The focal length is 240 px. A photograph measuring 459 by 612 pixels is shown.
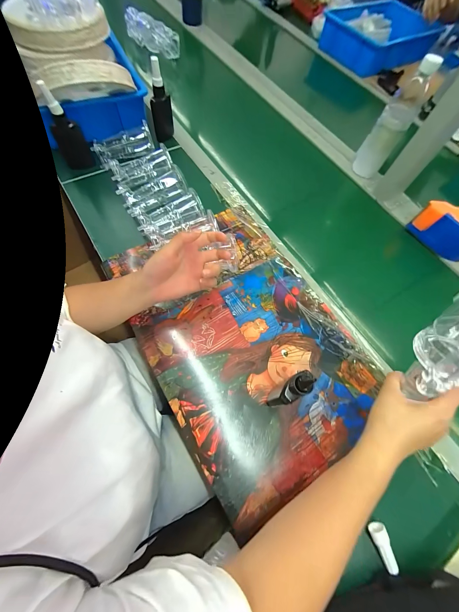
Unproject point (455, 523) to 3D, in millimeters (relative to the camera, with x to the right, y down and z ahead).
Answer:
(321, 309, 347)

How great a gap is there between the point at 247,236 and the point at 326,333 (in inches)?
10.15

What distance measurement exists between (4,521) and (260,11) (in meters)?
1.779

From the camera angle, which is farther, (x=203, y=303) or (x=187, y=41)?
(x=187, y=41)

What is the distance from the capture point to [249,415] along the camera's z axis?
0.382m

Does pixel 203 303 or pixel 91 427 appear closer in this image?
pixel 91 427

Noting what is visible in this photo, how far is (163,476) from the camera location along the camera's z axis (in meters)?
0.455

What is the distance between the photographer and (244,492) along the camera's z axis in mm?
340

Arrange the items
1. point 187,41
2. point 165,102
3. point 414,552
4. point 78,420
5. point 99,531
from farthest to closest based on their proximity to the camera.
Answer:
point 187,41
point 165,102
point 414,552
point 78,420
point 99,531

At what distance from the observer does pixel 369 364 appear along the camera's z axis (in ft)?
1.416

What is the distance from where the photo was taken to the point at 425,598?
11.56 inches

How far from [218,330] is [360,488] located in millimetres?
278

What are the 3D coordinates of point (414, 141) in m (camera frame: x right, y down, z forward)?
(0.387, -0.344, 0.512)

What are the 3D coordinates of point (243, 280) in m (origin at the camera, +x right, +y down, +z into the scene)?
(0.027, -0.050, 0.482)

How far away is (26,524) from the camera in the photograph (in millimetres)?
169

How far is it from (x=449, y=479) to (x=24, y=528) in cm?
52.6

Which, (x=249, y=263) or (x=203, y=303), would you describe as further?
(x=249, y=263)

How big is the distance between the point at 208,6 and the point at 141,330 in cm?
179.0

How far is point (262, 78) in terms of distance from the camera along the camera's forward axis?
2.615 feet

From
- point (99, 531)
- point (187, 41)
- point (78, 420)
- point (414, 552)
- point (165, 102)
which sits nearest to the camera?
point (99, 531)

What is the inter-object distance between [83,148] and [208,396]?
0.594 m

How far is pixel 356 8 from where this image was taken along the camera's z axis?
2.945 feet

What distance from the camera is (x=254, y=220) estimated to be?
0.541 metres
